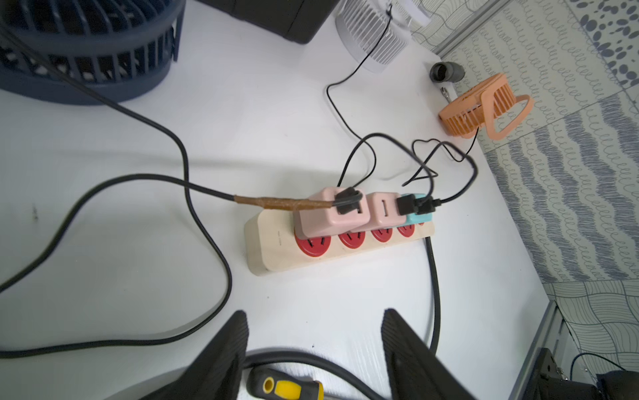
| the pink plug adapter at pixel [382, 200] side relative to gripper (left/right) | right |
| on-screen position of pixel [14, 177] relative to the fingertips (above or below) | above |
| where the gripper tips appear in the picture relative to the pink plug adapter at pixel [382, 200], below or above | below |
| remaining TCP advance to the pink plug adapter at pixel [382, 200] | 9 centimeters |
